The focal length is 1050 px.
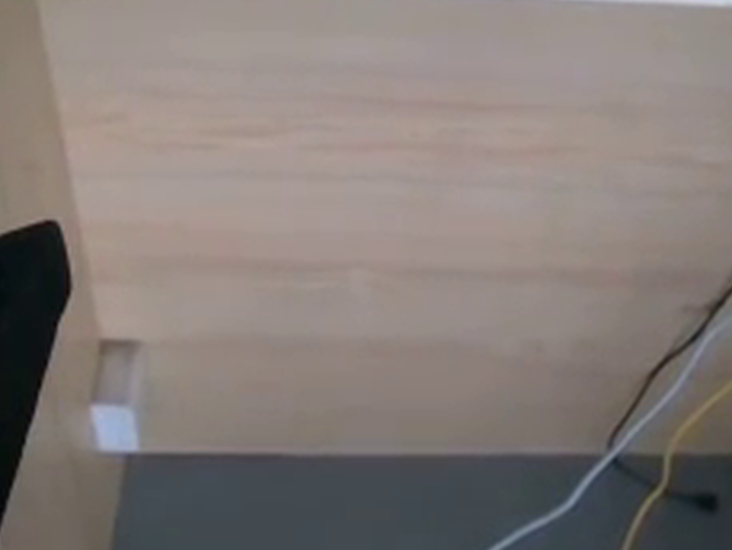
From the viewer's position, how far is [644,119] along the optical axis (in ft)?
2.93

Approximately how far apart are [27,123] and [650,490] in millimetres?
805

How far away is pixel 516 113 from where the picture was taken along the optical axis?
34.84 inches

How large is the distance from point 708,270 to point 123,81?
57.7 centimetres

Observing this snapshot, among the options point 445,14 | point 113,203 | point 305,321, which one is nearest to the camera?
point 445,14

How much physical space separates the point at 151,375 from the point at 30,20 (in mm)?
451

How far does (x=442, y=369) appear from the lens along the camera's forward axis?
1122 millimetres

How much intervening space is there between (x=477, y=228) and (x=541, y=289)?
0.11m

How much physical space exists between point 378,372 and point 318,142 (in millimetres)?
318

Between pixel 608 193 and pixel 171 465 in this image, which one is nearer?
pixel 608 193

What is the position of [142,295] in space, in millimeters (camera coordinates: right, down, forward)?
(-215, 22, 1019)

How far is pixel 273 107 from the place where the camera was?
2.849ft

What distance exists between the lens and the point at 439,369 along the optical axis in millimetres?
1122

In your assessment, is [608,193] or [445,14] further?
[608,193]

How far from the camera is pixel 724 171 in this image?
0.93m

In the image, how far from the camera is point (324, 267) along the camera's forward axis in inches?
39.54

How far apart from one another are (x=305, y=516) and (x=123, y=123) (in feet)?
1.68

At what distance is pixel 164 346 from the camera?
3.537ft

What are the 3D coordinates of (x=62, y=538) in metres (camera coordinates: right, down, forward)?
(-0.268, 0.234, 0.928)

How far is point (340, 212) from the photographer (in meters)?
0.96

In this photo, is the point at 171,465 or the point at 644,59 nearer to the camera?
the point at 644,59

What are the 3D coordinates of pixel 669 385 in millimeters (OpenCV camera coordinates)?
(332, 123, 1136)

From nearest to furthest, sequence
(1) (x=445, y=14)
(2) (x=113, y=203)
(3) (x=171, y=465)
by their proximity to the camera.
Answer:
(1) (x=445, y=14) → (2) (x=113, y=203) → (3) (x=171, y=465)
